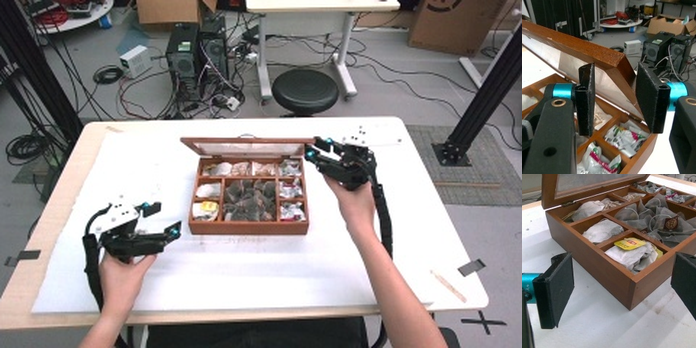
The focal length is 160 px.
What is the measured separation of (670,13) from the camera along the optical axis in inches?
112.88

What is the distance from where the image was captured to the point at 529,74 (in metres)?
0.46

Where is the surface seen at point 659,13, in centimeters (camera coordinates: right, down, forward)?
(92.5, -134.1, 300.4)

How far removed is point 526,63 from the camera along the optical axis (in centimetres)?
52.0

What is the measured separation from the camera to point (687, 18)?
7.455 ft

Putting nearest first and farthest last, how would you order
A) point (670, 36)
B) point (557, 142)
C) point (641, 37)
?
point (557, 142)
point (670, 36)
point (641, 37)

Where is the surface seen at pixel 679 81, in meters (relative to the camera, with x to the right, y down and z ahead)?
(0.676, -0.054, 1.599)

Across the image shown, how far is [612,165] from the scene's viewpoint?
204 millimetres

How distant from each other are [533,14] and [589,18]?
101.2 centimetres

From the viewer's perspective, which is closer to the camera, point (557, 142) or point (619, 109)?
point (557, 142)

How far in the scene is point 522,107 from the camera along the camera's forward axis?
0.28m

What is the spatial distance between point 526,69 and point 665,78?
1.42 m

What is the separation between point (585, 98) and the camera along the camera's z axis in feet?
0.27

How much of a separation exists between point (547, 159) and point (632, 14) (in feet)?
10.61

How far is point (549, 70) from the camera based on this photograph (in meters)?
0.48

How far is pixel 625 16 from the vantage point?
283.9cm

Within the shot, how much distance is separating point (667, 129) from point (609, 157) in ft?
0.47

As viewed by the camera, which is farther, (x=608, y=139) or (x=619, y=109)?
(x=619, y=109)

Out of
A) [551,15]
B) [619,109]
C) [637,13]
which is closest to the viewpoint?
[619,109]

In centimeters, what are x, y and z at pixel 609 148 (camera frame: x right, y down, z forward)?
(0.1, 8.3, 21.8)

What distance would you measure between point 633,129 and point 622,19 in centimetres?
290.6

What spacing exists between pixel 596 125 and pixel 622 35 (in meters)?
2.67

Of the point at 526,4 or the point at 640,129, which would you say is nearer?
the point at 640,129
